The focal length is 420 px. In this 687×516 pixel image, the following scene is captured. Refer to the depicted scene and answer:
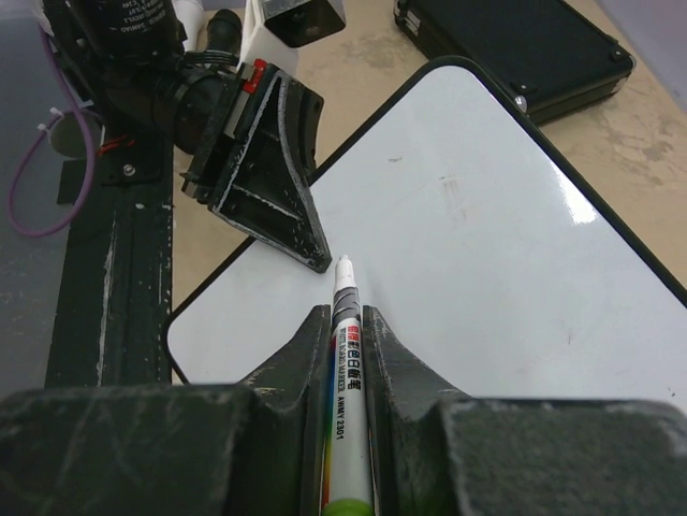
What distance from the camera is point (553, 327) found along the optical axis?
0.23 metres

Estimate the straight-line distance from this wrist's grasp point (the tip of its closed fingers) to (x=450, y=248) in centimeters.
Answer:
11.6

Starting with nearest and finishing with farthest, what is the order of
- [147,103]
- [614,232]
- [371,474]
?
[371,474] → [614,232] → [147,103]

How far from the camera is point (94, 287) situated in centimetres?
43.1

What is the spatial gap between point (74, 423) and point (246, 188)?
0.823 feet

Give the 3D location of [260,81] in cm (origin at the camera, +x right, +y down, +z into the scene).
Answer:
(-5.4, -10.8, 24.8)

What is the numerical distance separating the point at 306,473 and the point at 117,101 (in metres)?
0.33

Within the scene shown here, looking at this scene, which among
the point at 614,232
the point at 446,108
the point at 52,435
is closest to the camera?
the point at 52,435

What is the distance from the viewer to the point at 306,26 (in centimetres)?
25.7

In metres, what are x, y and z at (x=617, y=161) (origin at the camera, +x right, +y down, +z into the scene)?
(0.346, -0.133, 0.543)

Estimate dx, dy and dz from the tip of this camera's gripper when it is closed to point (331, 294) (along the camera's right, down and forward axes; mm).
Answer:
(-12, 1, 122)

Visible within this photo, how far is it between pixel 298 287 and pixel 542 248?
0.15m

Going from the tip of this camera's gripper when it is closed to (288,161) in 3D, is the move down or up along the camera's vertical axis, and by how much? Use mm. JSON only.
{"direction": "up", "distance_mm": 81}

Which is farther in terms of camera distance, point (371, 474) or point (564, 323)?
point (564, 323)

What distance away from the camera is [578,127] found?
0.57 metres

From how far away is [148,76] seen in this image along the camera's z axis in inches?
11.28

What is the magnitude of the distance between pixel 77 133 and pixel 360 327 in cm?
55.8

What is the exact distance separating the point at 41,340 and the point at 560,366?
1.477 feet

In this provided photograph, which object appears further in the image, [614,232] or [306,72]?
[306,72]

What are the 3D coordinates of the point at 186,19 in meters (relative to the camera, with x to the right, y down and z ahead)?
(-0.237, -0.350, 0.598)

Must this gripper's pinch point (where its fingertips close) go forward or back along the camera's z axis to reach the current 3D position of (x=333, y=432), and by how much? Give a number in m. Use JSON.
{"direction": "back", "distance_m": 0.055}

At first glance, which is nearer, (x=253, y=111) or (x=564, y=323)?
(x=564, y=323)

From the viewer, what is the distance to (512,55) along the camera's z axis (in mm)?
542

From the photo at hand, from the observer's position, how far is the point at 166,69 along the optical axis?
286 millimetres

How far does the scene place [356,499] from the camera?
0.262 ft

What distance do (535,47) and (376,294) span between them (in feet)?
1.56

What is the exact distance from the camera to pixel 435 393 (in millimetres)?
76
